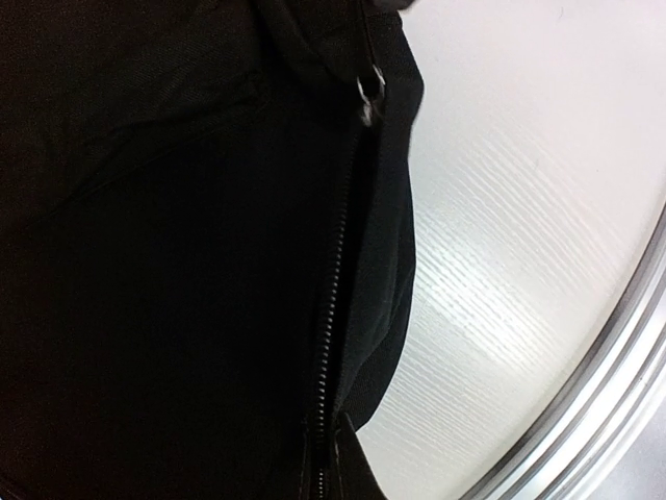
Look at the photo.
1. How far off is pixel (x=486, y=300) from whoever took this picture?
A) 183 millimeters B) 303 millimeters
A)
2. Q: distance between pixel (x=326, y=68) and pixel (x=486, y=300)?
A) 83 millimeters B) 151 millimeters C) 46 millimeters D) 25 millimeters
B)
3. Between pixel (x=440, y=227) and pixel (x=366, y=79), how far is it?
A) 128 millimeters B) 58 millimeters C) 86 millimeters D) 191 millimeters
C)
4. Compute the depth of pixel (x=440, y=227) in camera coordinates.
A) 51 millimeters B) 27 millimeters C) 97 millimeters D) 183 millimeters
D)
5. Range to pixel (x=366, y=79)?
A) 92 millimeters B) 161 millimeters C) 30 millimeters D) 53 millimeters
B)
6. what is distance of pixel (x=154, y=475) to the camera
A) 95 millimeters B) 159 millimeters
B)
